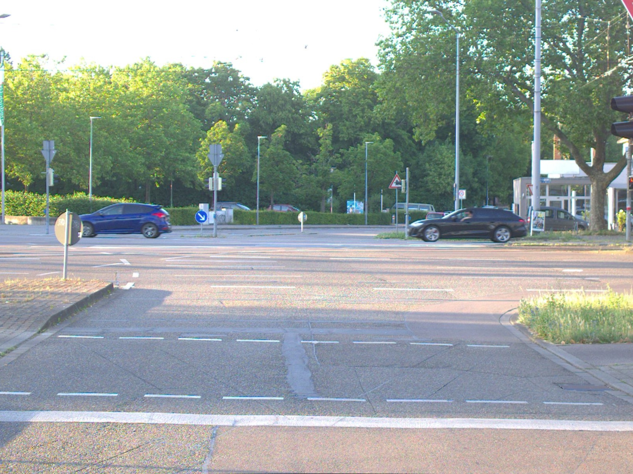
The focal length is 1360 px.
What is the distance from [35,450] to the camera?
8763mm

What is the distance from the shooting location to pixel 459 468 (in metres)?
8.41

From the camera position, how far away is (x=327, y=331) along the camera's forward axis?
56.7ft

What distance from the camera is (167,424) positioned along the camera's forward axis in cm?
995

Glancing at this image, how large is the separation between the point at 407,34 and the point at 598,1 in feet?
31.9

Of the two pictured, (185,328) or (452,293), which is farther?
(452,293)

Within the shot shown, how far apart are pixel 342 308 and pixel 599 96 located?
44522 mm

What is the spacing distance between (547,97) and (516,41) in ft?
26.8

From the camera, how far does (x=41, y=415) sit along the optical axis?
10.2 meters

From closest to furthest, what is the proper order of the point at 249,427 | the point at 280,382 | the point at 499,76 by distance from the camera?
the point at 249,427 < the point at 280,382 < the point at 499,76

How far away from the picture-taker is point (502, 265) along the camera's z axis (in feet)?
107

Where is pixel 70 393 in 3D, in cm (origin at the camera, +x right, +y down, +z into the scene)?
(-212, 134, 1168)

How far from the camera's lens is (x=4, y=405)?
10.7 meters

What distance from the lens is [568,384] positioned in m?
13.1

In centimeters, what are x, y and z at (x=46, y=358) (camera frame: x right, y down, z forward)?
(-277, 124, 1394)

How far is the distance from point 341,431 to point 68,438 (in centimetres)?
195

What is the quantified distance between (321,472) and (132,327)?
9227 millimetres

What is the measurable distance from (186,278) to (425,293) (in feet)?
17.2

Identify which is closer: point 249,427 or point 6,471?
point 6,471

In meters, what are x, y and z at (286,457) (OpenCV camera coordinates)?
(-0.19, 1.42, 8.79)

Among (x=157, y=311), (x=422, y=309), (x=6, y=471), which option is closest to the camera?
(x=6, y=471)

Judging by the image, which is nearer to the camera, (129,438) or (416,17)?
(129,438)

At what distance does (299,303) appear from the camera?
71.7 feet
